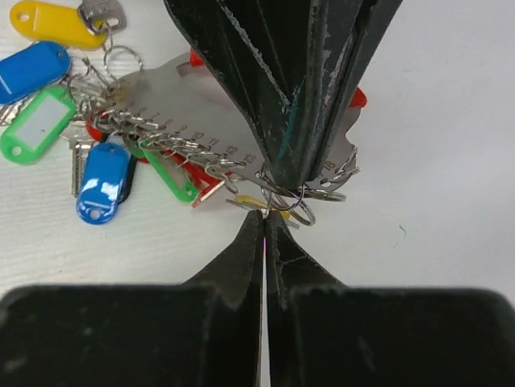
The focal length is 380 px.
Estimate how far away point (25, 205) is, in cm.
20.7
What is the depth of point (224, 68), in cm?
12.3
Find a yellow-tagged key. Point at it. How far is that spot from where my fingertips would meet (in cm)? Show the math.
Where the fingertips would meet: at (265, 217), depth ≈ 14.9 cm
Yellow-tagged key: at (38, 20), depth ≈ 20.4 cm
Ahead = object depth - fingertip depth = 20.4 - 14.9 = 5.5 cm
Right of the fingertips ≈ -12.6 cm
Down from the fingertips ≈ -10.2 cm
Distance = √(ahead² + right² + down²) = √(5.5² + (-12.6)² + (-10.2)²) = 17.1 cm
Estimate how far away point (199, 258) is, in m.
0.24
